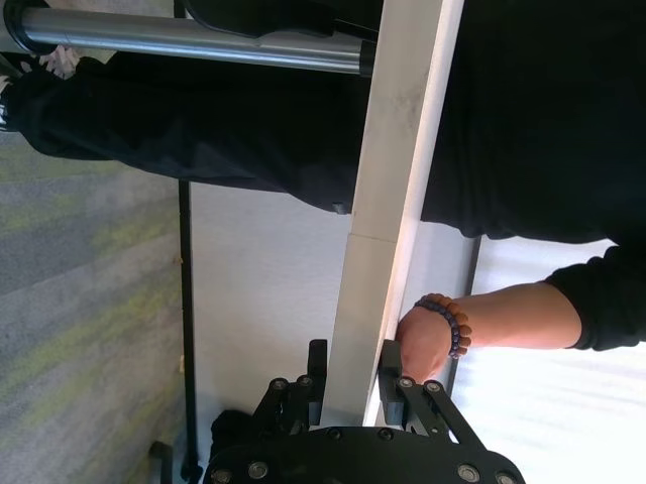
Query: Guess how far the surface at (163, 351) is from the lens.
A) 7 feet
B) 2 feet
C) 5 feet
D) 3 feet
Result: C
Query: Who is nearer to the camera, the surface at (508, 87) or the surface at (192, 449)?
A) the surface at (508, 87)
B) the surface at (192, 449)
Result: A
Query: how far the surface at (508, 87) from the surface at (110, 140)
A) 3 feet
B) 2 feet
Result: B
Query: The surface at (187, 346) closer than 3 feet to the lens?
A) Yes
B) No
Result: B
Query: Which would the camera see as farther away: the surface at (179, 252) or the surface at (72, 107)?
A) the surface at (179, 252)
B) the surface at (72, 107)
Result: A
Query: depth from camera for the surface at (110, 140)
A) 1 foot
B) 2 feet
C) 4 feet
Result: B
